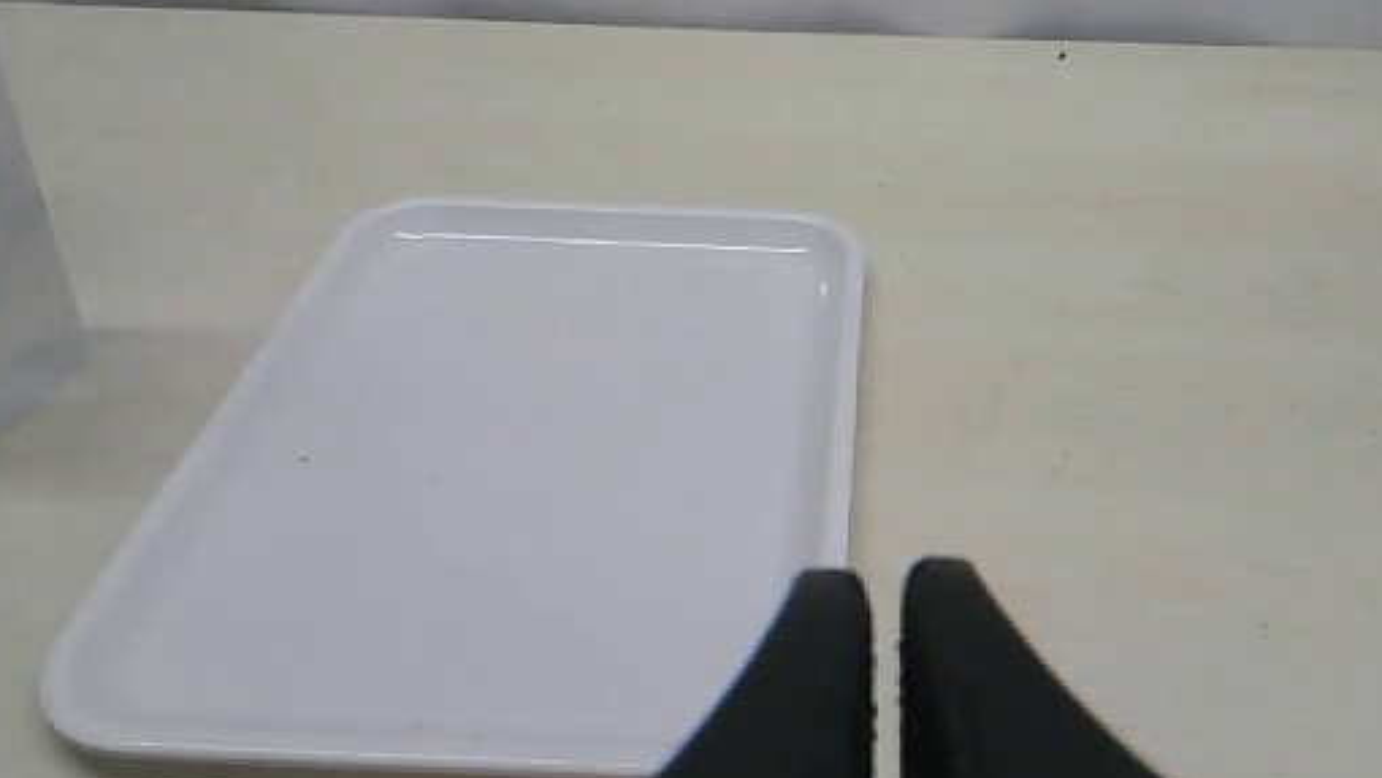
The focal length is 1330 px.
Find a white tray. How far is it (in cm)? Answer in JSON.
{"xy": [499, 510], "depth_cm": 40.5}
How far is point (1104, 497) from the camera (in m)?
0.42
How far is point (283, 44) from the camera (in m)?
0.69
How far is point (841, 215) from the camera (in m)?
0.56
